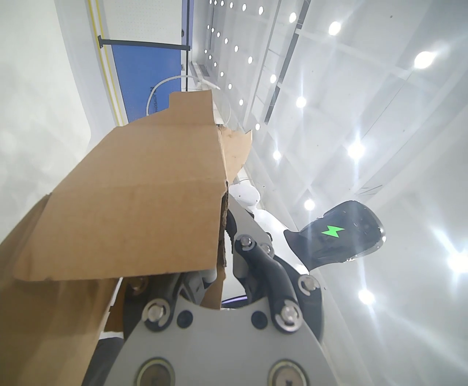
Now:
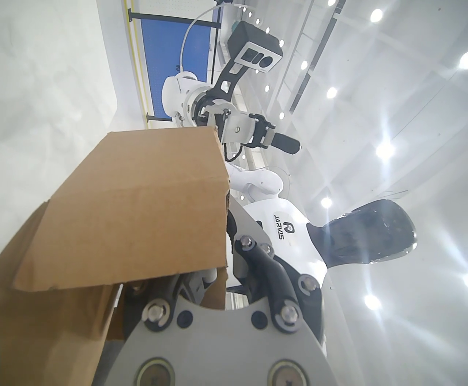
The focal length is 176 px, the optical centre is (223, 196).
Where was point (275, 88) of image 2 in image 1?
[248, 101]
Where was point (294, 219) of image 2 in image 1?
[272, 228]
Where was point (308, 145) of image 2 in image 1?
[285, 152]
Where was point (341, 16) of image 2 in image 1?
[302, 31]
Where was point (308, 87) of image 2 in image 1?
[279, 98]
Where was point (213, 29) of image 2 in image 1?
[183, 51]
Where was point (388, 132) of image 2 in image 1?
[356, 133]
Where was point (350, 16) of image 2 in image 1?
[311, 30]
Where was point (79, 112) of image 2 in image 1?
[52, 146]
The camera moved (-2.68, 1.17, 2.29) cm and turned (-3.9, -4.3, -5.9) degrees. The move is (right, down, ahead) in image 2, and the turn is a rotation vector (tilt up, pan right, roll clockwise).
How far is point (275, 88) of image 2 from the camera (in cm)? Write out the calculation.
In image 1: (248, 101)
Lens distortion: small
Without the rotation = (248, 101) rotated by (3.9, 4.3, 5.9) degrees = (274, 87)
Shift in x = 274 − 275 = -1 px, too small to triangulate
Depth by eye ≈ 583.7 cm
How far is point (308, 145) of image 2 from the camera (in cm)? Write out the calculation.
In image 1: (285, 152)
Lens distortion: small
Without the rotation = (285, 152) rotated by (3.9, 4.3, 5.9) degrees = (307, 145)
Shift in x = 307 − 308 = -1 px, too small to triangulate
Depth by eye ≈ 499.8 cm
